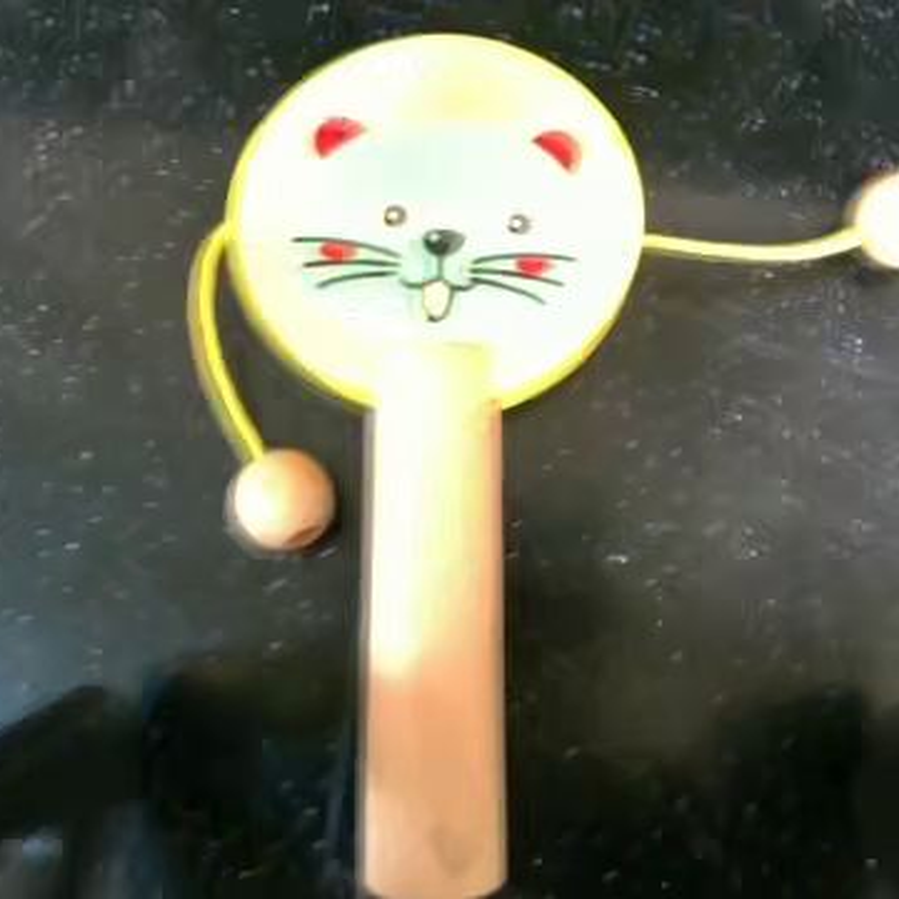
Input: Is the rattle drum near column 435, row 238 at a distance of more than 3 inches from the gripper's fingertips, in a straight line? Yes or no?
Output: No.
Input: The direction from the rattle drum near column 435, row 238 to the wooden handle near column 430, row 663 in the image: down or up?
Output: Down.
